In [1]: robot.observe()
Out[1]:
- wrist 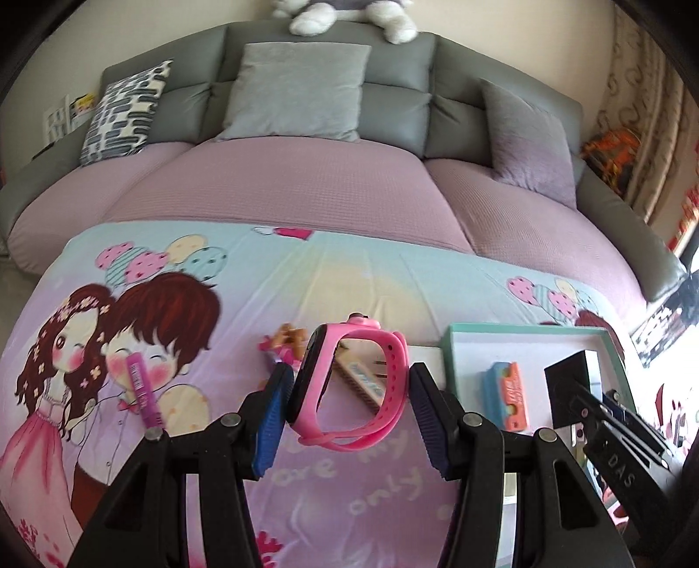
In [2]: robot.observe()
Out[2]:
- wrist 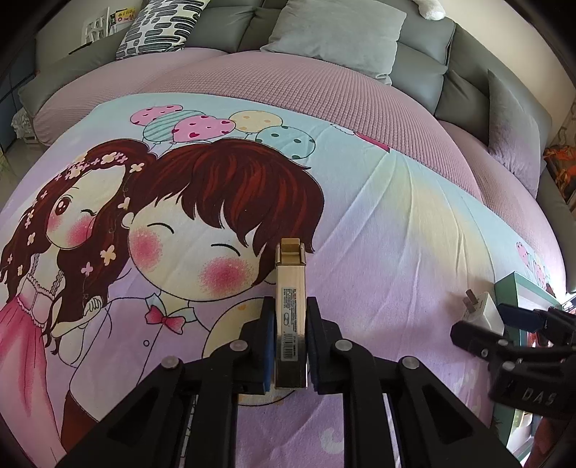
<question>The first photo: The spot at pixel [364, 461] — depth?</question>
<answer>approximately 17.9 cm</answer>
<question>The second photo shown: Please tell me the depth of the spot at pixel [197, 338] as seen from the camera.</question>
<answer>approximately 10.6 cm</answer>
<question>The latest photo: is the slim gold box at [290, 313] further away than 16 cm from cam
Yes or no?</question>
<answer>no</answer>
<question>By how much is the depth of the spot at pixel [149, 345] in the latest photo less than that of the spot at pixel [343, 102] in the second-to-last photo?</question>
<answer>50.1 cm</answer>
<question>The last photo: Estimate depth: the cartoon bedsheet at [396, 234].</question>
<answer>approximately 16.1 cm</answer>
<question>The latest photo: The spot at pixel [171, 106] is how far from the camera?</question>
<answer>approximately 20.8 cm</answer>
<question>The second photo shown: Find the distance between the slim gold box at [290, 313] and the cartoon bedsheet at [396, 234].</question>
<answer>approximately 11.1 cm</answer>
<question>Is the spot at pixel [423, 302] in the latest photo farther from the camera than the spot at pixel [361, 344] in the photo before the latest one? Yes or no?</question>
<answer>no</answer>
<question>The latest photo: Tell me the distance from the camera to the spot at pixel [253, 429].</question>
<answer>approximately 8.5 cm</answer>
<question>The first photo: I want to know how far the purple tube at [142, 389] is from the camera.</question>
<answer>approximately 17.4 cm</answer>
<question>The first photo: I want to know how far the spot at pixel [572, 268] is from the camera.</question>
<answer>approximately 42.3 cm</answer>
